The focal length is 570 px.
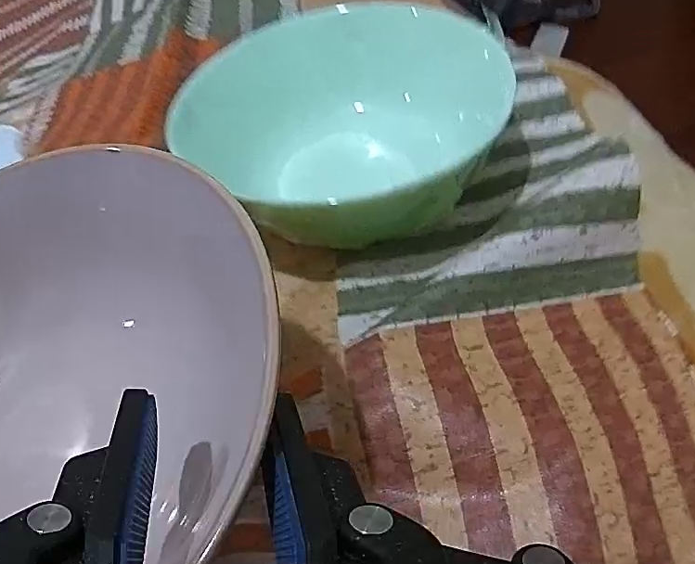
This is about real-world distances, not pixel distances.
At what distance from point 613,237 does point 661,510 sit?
3.87 inches

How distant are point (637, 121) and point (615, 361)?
0.599ft

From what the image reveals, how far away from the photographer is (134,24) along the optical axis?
424mm

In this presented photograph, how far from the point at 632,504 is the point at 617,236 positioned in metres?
0.097

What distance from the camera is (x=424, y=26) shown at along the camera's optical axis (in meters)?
0.251

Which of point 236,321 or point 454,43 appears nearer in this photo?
point 236,321

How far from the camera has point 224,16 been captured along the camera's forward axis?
15.85 inches

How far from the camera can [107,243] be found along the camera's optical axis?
6.26 inches

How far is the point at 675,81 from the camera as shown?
3.899 ft

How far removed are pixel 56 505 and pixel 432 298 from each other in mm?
141

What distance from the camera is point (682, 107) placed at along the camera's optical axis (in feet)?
3.729

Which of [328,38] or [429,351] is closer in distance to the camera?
[429,351]

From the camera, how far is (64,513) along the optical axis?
0.230ft

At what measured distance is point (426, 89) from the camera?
0.250 m

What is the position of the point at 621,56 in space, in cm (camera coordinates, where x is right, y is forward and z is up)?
(71.9, 124.8, 54.0)

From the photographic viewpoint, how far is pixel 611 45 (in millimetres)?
1268

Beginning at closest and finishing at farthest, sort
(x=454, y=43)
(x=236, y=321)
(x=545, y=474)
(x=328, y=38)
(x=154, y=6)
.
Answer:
1. (x=236, y=321)
2. (x=545, y=474)
3. (x=454, y=43)
4. (x=328, y=38)
5. (x=154, y=6)

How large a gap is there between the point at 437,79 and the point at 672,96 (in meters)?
1.234

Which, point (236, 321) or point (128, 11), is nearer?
point (236, 321)

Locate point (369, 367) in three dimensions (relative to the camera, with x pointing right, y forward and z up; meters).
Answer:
(0.007, 0.180, -0.027)

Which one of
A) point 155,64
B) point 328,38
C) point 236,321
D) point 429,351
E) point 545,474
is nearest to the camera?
point 236,321

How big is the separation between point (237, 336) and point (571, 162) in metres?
0.161

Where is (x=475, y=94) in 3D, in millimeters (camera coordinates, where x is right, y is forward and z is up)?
(56, 225, 76)
